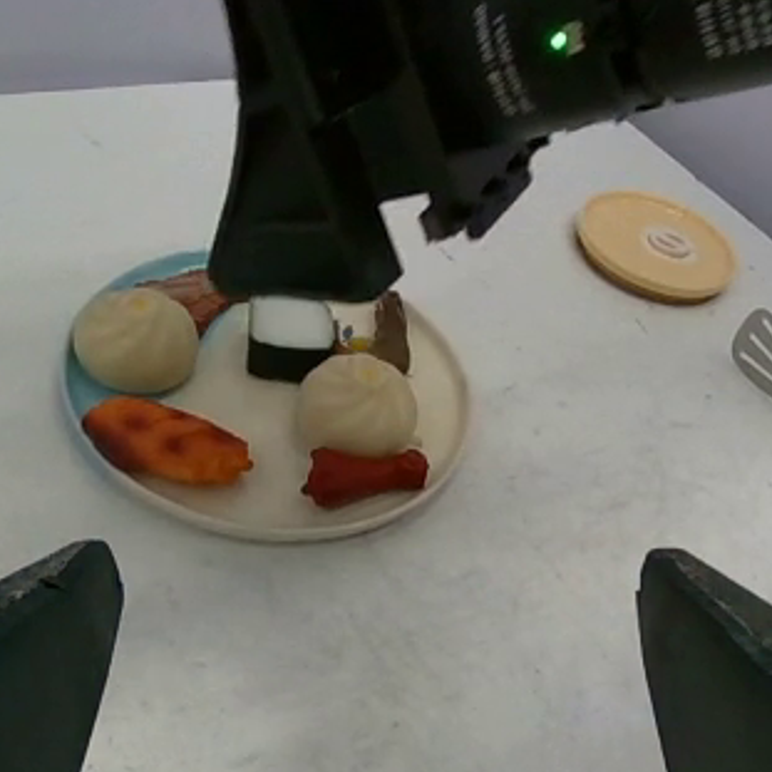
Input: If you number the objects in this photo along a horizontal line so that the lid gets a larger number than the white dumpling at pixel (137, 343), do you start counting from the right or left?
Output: left
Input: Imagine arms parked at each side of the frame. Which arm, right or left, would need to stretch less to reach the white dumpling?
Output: left
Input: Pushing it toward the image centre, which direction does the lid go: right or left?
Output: left
